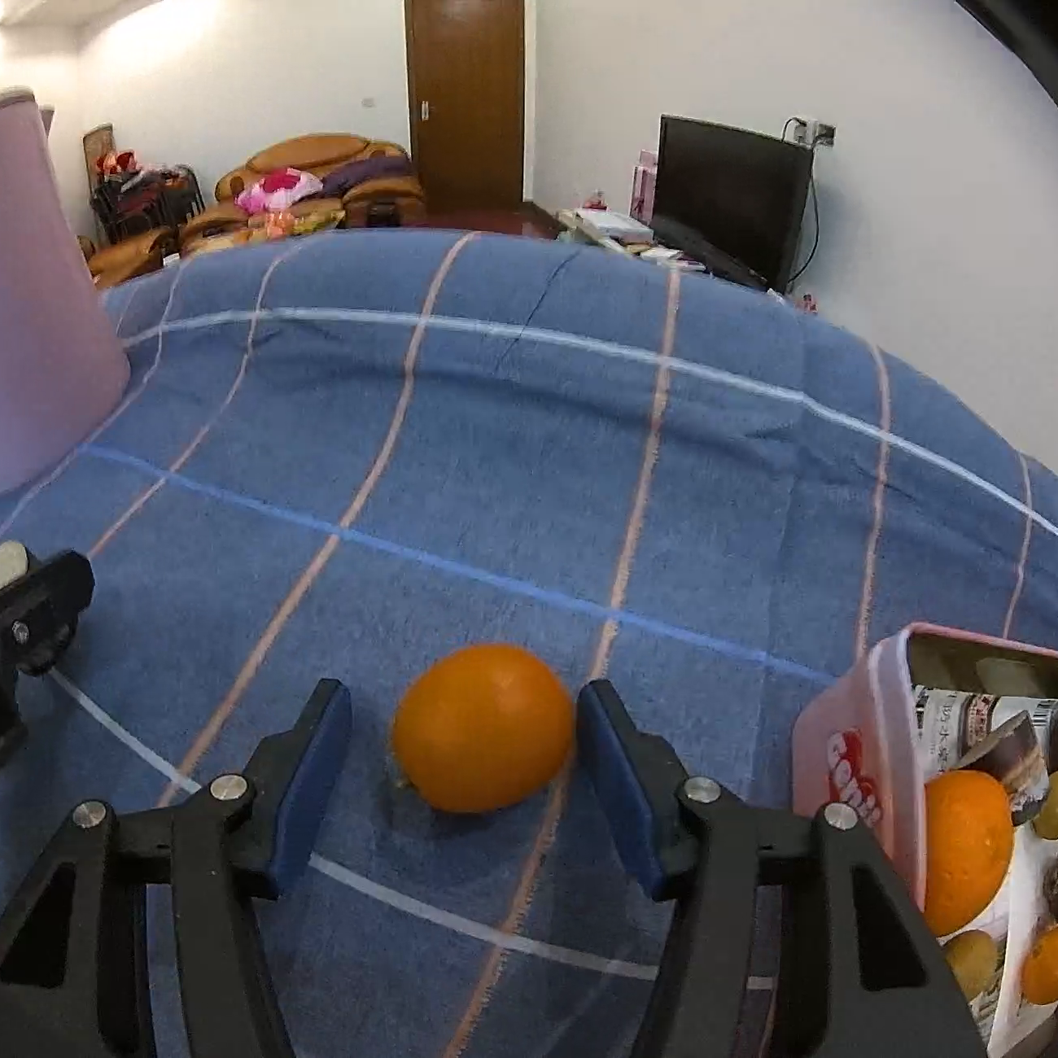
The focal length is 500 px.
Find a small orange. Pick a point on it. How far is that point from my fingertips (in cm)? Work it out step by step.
Where the fingertips would meet: at (465, 698), depth ≈ 12.9 cm
Small orange: at (484, 725), depth ≈ 9.4 cm
Forward = object depth - fingertip depth = 9.4 - 12.9 = -3.5 cm
Right of the fingertips ≈ 0.3 cm
Down from the fingertips ≈ -0.4 cm
Total distance = √(forward² + right² + down²) = √((-3.5)² + 0.3² + (-0.4)²) = 3.5 cm
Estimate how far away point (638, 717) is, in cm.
12.0
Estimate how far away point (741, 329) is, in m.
0.145
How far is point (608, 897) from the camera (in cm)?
9.2
